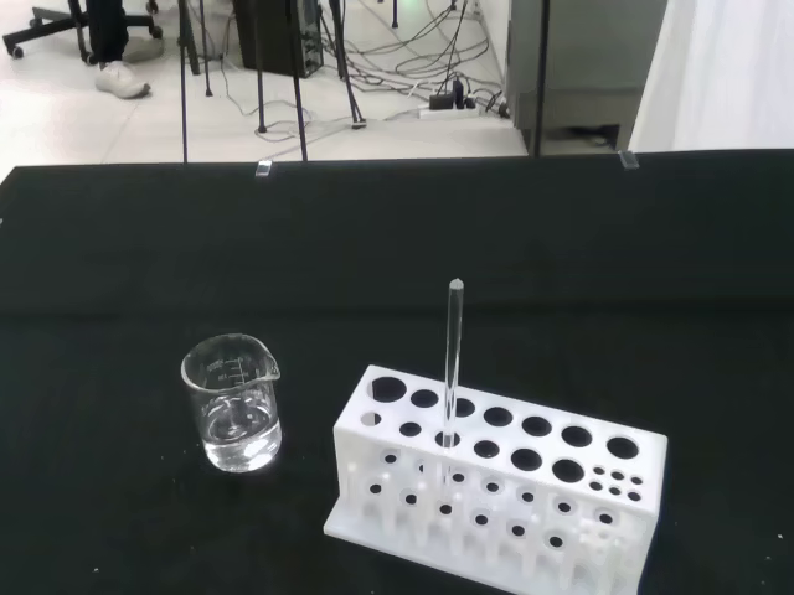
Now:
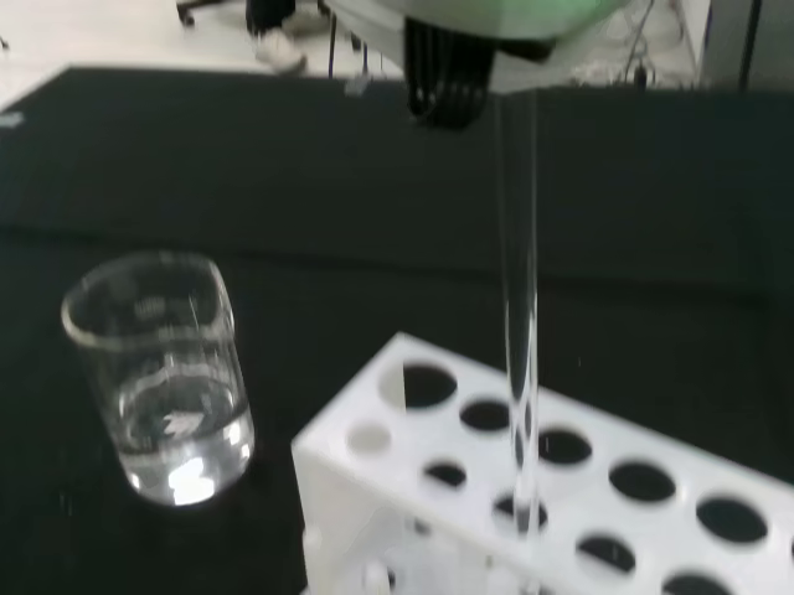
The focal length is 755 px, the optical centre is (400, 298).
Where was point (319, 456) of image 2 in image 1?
[349, 430]
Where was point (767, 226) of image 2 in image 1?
[552, 258]
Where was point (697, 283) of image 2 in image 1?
[516, 301]
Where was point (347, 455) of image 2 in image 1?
[363, 427]
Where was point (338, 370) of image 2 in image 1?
[316, 384]
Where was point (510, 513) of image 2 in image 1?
[440, 441]
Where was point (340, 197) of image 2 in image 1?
[281, 265]
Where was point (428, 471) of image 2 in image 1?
[402, 429]
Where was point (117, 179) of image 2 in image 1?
[109, 267]
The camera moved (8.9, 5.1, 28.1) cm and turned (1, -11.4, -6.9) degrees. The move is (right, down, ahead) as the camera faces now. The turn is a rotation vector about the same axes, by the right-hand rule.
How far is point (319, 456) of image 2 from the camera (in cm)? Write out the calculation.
Same point in image 1: (349, 430)
Lens distortion: small
Corrected for the turn = (349, 430) rotated by (-1, 11.4, 6.9) degrees = (483, 446)
Disparity in x = 483 - 319 = 164 px
Pixels from centre = 483 - 400 = 83 px
Depth = (focal length × move right - pixels from centre × move ahead) / disparity = (755 × 8.9 - 83 × 28.1) / 164 = (6719.5 - 2332.3) / 164 = 4387.2 / 164 = 26.8 cm
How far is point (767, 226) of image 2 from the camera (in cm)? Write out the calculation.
Same point in image 1: (552, 258)
Lens distortion: small
Corrected for the turn = (552, 258) rotated by (-1, 11.4, 6.9) degrees = (720, 298)
Disparity in y = 298 - 226 = 72 px
Pixels from centre = 298 - 298 = 0 px
Depth = (focal length × move down - pixels from centre × move ahead) / disparity = (755 × 5.1 - 0 × 28.1) / 72 = (3850.5 - 0) / 72 = 3850.5 / 72 = 53.5 cm
